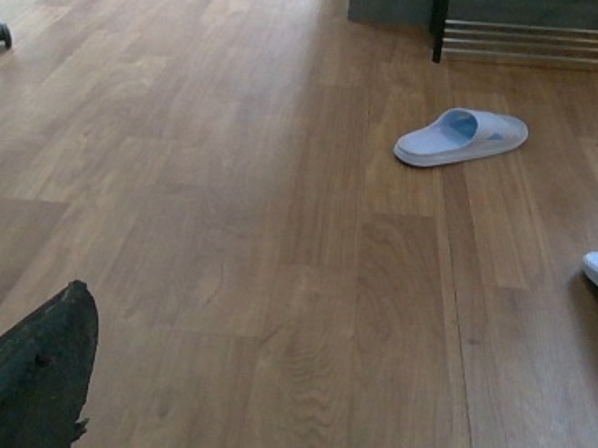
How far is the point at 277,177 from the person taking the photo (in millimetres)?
1029

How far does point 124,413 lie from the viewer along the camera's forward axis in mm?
680

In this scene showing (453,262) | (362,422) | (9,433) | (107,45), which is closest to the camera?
(9,433)

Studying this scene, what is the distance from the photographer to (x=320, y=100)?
1240 millimetres

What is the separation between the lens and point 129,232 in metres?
0.91

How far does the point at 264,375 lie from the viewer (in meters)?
0.72

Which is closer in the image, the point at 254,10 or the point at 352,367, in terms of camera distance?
the point at 352,367

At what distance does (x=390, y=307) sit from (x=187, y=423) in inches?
10.76

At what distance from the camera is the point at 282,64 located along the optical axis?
1.38m

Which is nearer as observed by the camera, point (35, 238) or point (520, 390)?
point (520, 390)

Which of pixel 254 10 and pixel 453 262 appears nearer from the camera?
pixel 453 262

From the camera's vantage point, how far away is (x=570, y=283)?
0.84m

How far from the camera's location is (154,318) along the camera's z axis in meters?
0.78

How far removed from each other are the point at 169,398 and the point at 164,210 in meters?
0.34

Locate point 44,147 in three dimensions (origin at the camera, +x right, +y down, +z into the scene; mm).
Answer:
(-424, -128, 1100)

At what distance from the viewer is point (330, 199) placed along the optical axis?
98.3 cm

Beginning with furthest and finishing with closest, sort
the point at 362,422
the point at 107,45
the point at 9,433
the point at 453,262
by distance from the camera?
1. the point at 107,45
2. the point at 453,262
3. the point at 362,422
4. the point at 9,433

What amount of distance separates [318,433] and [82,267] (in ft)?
1.24

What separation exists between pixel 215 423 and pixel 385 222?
1.263 ft

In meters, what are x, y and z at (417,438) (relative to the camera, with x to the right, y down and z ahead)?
(0.115, 0.208, 0.665)

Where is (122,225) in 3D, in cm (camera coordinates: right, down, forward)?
(-24.5, 0.1, 92.9)

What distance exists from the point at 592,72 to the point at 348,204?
0.70m

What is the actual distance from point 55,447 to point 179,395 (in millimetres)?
634
